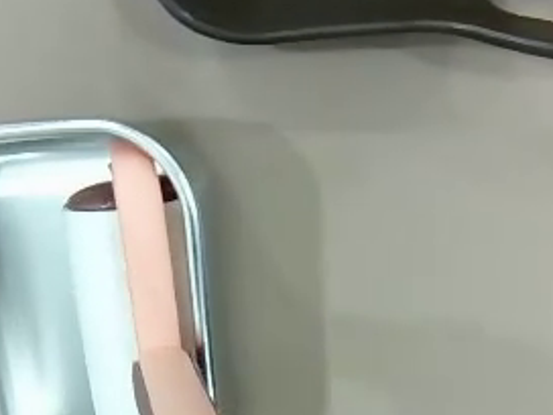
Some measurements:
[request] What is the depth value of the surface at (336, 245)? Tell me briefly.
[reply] 25.8 cm, roughly.
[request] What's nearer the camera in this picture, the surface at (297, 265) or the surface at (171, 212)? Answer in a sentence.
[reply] The closer one is the surface at (171, 212).
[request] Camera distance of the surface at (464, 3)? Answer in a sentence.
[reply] I'd say 21.3 cm.
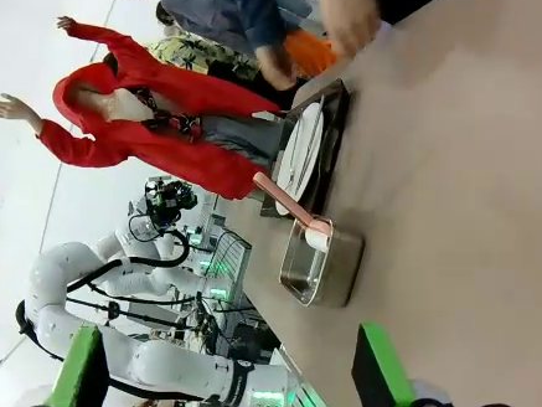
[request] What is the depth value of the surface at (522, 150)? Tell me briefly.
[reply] 37.0 cm, roughly.
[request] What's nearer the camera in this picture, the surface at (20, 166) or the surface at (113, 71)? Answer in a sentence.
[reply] The closer one is the surface at (113, 71).
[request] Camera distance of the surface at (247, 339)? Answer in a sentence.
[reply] I'd say 215.4 cm.
